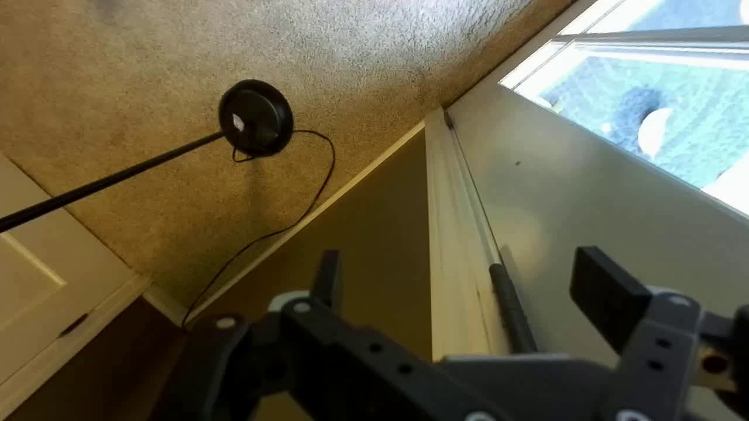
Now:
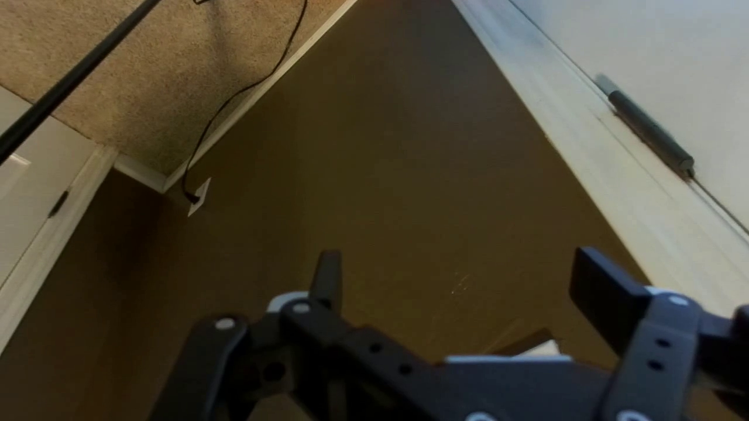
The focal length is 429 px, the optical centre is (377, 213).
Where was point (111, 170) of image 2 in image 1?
[138, 298]
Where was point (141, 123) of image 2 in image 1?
[177, 258]
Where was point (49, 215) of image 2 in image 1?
[61, 334]
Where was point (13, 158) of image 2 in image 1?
[48, 273]
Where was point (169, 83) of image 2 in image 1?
[207, 225]
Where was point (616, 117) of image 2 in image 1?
[492, 294]
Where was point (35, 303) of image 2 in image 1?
out of view
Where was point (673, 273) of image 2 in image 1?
out of view
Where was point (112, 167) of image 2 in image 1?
[140, 296]
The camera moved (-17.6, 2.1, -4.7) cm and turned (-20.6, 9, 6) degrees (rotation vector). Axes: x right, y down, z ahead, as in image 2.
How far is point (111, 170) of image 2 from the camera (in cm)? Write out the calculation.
In image 1: (138, 298)
Lens distortion: small
Without the rotation = (138, 298) rotated by (20.6, -9, -6) degrees = (49, 173)
Shift in x = 49 - 111 = -62 px
Pixels from centre = 49 - 377 = -328 px
Depth = (focal length * move right - pixels from centre * move ahead) / shift = (429 * (-17.6) - (-328) * (-4.7)) / (-62) = (-7550.4 - 1541.6) / (-62) = -9092 / (-62) = 146.6 cm
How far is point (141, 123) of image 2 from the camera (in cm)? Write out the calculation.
In image 1: (177, 258)
Lens distortion: small
Without the rotation = (177, 258) rotated by (20.6, -9, -6) degrees = (80, 125)
Shift in x = 80 - 141 = -61 px
Pixels from centre = 80 - 377 = -297 px
Depth = (focal length * move right - pixels from centre * move ahead) / shift = (429 * (-17.6) - (-297) * (-4.7)) / (-61) = (-7550.4 - 1395.9) / (-61) = -8946.3 / (-61) = 146.7 cm
